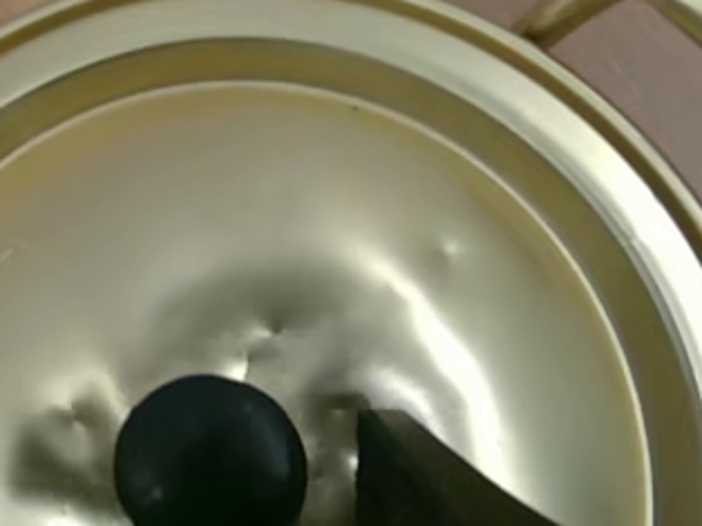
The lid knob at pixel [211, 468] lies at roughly 10.8 cm from the camera.
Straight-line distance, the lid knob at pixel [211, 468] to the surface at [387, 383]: 3.7 cm.
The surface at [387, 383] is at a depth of 13.7 cm.
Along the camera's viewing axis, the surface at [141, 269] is 13.8 cm out.
